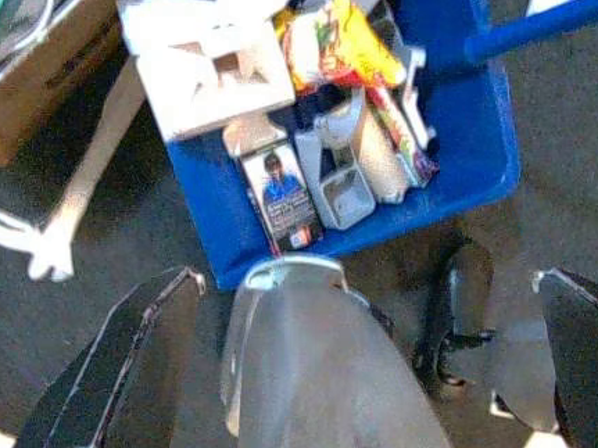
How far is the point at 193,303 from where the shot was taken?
0.109 metres

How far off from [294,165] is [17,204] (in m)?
0.302

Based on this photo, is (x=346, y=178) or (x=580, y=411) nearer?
(x=580, y=411)

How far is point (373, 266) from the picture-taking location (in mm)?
683

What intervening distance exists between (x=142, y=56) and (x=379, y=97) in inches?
8.24

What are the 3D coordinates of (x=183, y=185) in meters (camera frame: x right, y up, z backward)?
(-0.096, 0.032, -0.479)

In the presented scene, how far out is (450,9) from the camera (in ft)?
1.629

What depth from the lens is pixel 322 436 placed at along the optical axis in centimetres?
15.7

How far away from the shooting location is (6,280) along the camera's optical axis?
63.2 cm

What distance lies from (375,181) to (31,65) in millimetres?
311

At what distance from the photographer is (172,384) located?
9.6cm

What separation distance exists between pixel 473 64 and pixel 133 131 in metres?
0.365

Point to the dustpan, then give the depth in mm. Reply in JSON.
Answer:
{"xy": [476, 133], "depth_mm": 523}

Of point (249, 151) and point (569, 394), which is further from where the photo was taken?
point (249, 151)

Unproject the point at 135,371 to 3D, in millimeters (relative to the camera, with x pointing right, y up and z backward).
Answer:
(-22, -20, -79)

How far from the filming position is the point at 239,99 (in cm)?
47.7

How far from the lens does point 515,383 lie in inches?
19.72

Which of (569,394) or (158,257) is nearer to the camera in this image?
(569,394)
